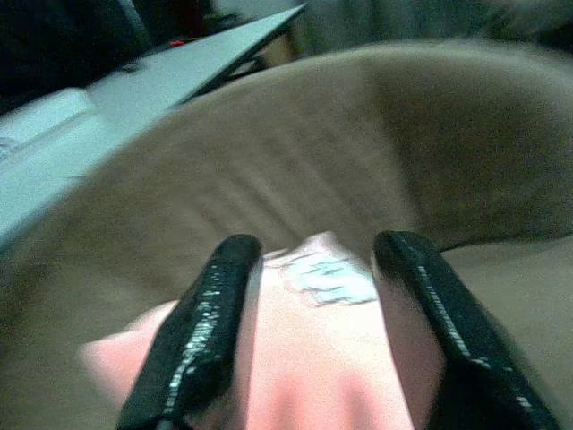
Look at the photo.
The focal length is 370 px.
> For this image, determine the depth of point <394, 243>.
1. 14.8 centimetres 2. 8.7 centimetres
2
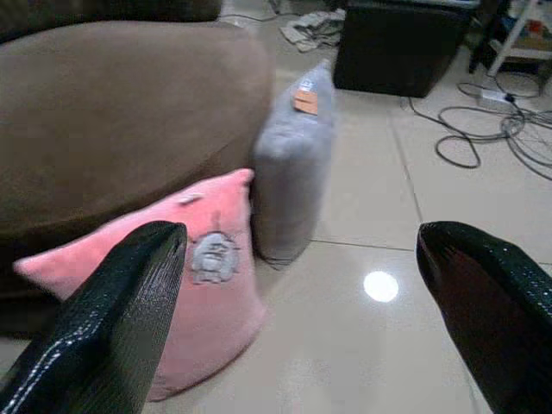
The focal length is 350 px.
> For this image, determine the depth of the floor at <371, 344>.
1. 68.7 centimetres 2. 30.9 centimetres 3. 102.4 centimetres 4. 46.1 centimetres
1
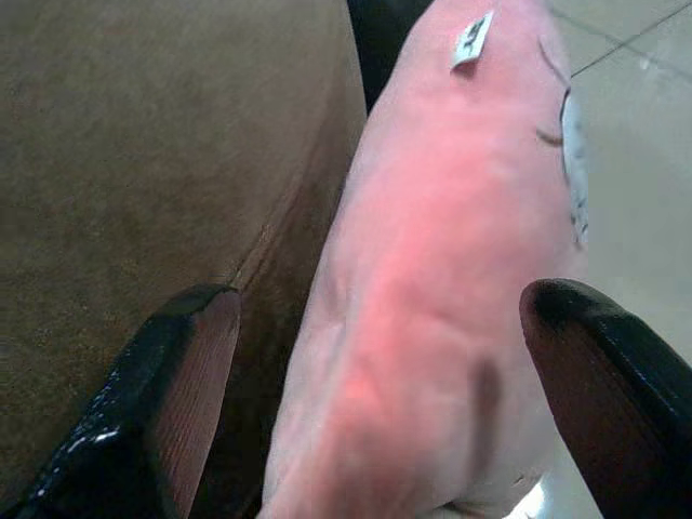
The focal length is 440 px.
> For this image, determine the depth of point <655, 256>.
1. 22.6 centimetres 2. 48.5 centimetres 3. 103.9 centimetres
2
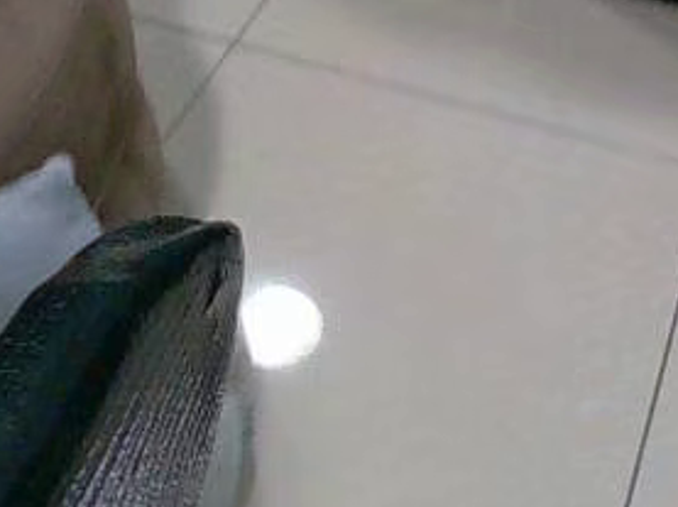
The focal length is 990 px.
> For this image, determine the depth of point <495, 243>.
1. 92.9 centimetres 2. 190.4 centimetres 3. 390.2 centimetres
1
